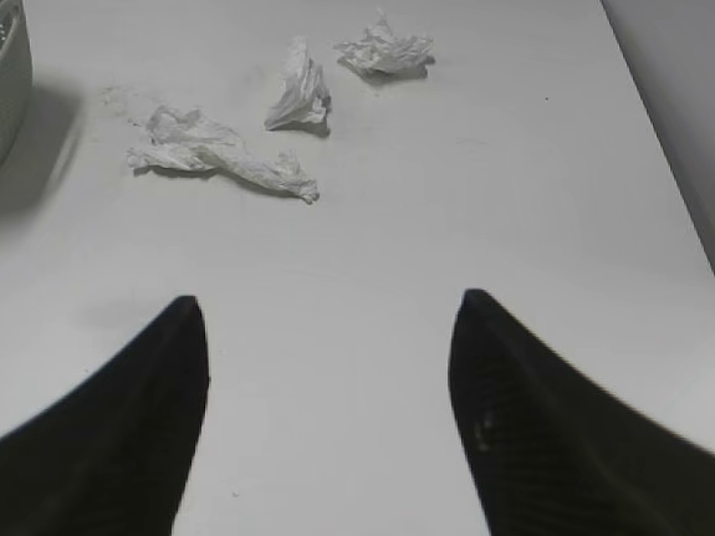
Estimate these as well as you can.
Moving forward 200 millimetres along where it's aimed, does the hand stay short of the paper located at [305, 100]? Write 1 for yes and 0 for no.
1
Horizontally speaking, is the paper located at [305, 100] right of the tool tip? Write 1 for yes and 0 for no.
0
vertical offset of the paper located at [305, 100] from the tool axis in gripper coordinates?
36 millimetres down
